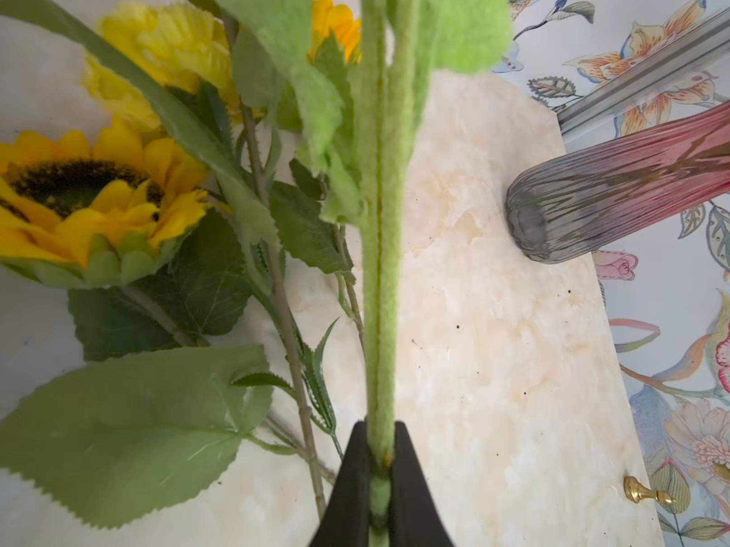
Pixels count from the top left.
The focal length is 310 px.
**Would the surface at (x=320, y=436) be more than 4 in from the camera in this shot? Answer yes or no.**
Yes

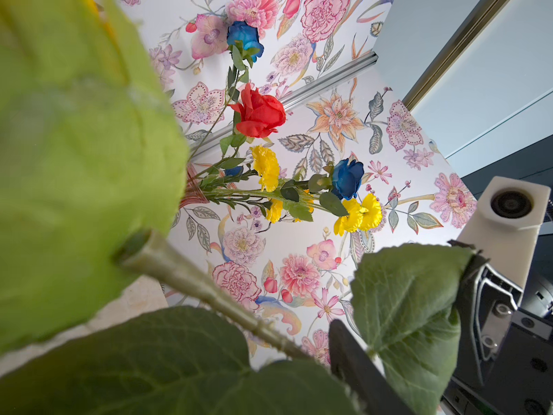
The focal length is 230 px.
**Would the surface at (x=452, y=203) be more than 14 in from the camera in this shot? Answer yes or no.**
Yes

